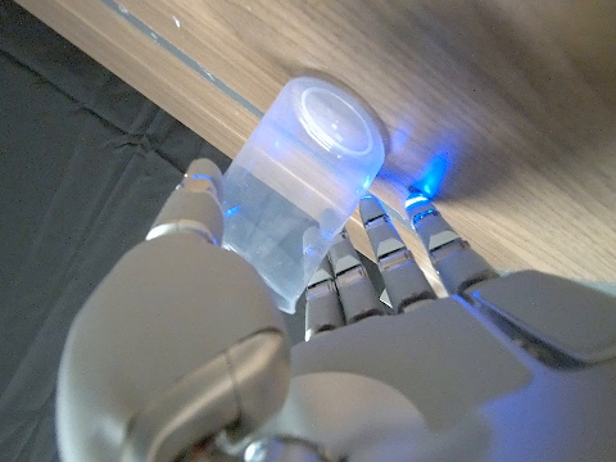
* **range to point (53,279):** 55 centimeters
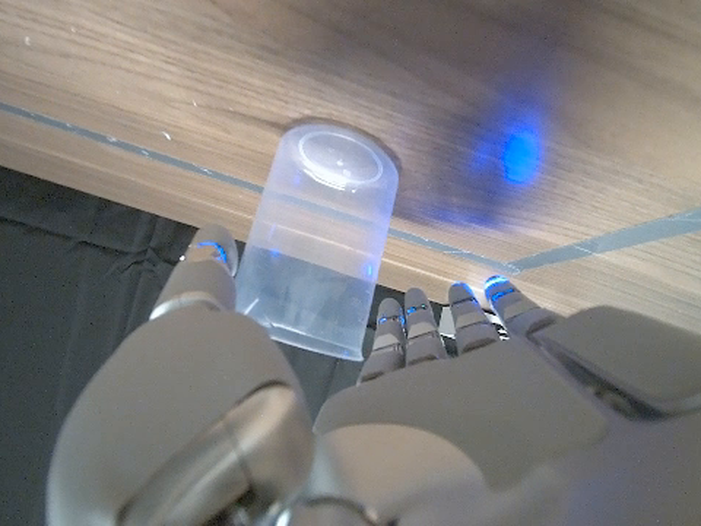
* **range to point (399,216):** 26 centimeters
